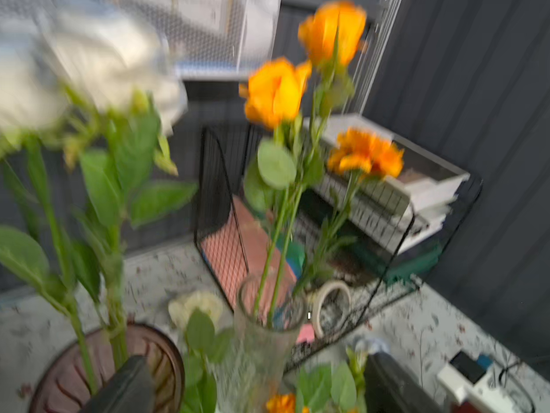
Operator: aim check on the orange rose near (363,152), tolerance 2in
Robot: nope
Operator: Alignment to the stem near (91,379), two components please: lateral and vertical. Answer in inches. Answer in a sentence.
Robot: Getting the TCP in line with the stem near (91,379) takes 4.7in to the left and 4.8in down.
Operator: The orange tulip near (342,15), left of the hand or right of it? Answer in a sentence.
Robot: The lateral correction needed for the orange tulip near (342,15) is to the right.
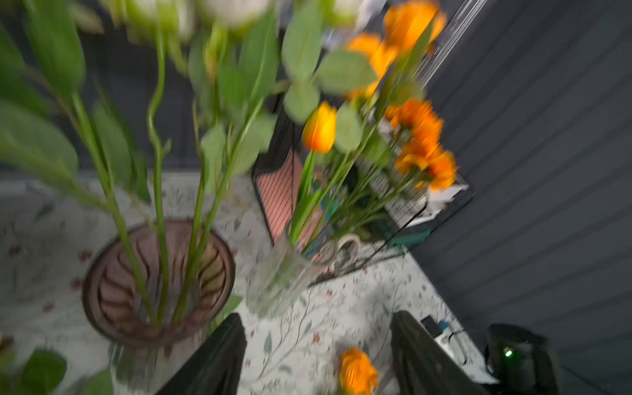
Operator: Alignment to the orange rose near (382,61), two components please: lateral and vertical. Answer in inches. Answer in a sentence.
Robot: Getting the TCP in line with the orange rose near (382,61) takes 2.8in to the right and 4.0in up.
